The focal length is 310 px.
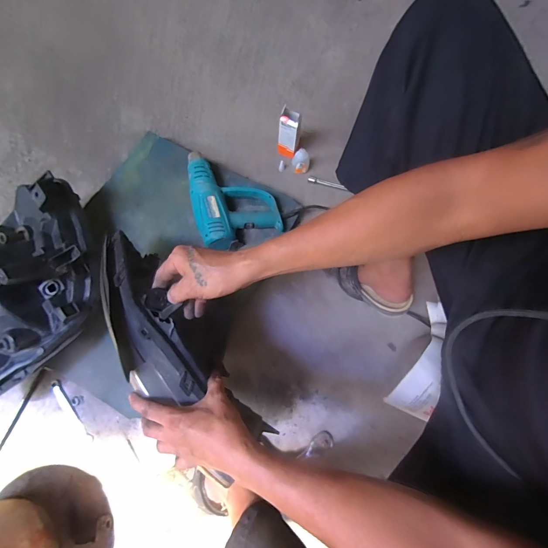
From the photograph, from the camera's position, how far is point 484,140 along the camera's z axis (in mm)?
407

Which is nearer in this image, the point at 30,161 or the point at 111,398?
the point at 111,398

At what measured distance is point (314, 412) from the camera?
66.1cm

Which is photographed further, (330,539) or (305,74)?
(305,74)

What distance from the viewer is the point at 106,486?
62.3 centimetres

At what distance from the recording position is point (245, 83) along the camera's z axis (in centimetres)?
88.5

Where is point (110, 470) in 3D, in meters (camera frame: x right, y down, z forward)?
(-0.332, 0.399, 0.626)

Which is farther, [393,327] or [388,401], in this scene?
[393,327]

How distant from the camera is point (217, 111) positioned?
84.4 centimetres

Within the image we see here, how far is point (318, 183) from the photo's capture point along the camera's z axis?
2.605ft

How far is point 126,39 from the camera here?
0.877 m

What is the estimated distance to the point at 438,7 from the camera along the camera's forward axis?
0.350 metres

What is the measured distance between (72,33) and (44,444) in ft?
3.573

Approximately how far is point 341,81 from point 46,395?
1082mm

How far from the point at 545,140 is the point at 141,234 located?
69.4 cm

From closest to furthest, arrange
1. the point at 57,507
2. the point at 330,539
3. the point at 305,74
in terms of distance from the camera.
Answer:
the point at 330,539 → the point at 57,507 → the point at 305,74

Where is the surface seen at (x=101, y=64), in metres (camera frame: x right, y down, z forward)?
(-0.489, -0.594, 0.872)

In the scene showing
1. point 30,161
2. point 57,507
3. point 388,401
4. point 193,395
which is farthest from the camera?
point 30,161

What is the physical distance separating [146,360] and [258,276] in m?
0.197

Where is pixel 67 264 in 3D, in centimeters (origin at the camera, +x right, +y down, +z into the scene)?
(-38.6, -1.8, 57.7)

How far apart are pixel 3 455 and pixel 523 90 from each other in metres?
1.062

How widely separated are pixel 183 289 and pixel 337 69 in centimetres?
84.5

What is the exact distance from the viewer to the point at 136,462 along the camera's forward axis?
0.619 meters
